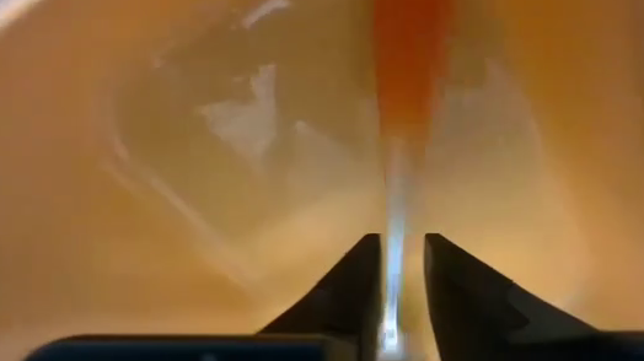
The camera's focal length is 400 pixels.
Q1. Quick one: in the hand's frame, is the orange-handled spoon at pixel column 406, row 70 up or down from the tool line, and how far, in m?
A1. Up: 0.047 meters.

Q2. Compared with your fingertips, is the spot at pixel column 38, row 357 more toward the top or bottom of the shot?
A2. Bottom.

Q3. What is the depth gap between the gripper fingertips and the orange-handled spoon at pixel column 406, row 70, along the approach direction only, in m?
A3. Roughly 0.021 meters.

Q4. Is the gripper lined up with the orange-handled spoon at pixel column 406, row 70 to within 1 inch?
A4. no

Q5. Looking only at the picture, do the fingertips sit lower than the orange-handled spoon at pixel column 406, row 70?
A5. Yes.

